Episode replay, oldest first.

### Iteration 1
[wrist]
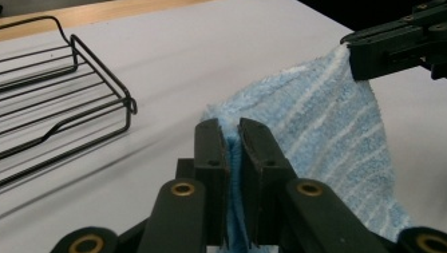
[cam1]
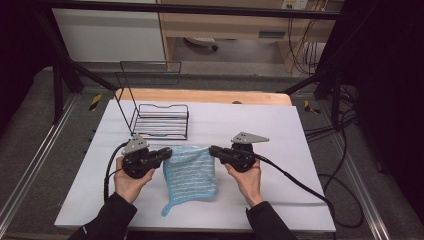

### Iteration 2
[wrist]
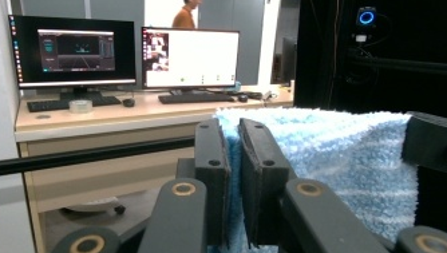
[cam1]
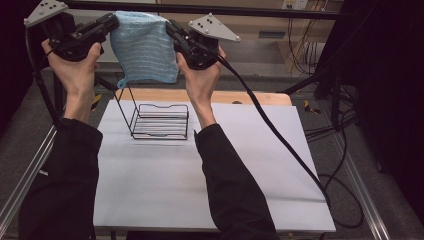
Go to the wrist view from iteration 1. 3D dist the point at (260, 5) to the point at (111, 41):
12 inches.
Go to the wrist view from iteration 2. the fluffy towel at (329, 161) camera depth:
5 inches.
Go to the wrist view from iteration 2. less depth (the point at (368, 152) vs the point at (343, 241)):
The point at (343, 241).
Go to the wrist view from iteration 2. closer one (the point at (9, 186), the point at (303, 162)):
The point at (303, 162).
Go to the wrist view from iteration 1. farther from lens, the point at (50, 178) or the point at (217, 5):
The point at (217, 5).
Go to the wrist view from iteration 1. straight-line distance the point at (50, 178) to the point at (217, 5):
16 inches.
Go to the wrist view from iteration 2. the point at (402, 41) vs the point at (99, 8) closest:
The point at (402, 41).
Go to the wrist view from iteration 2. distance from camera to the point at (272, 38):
194 inches.
